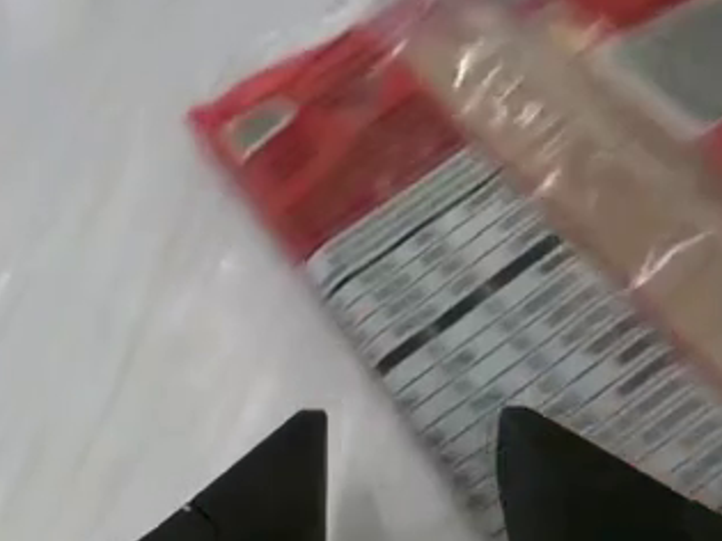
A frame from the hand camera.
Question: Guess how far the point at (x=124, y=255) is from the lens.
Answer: Approximately 14.7 centimeters.

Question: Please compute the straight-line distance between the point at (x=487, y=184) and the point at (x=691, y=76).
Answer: Approximately 4.1 centimeters.

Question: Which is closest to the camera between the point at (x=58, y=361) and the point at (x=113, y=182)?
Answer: The point at (x=58, y=361).

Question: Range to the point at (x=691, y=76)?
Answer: Approximately 13.1 centimeters.

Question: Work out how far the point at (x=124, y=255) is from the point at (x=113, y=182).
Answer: Approximately 2.0 centimeters.

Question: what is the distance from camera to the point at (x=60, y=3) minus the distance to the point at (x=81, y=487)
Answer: Approximately 6.6 centimeters.

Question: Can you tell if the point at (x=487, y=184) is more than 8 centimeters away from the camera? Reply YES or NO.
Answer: YES.

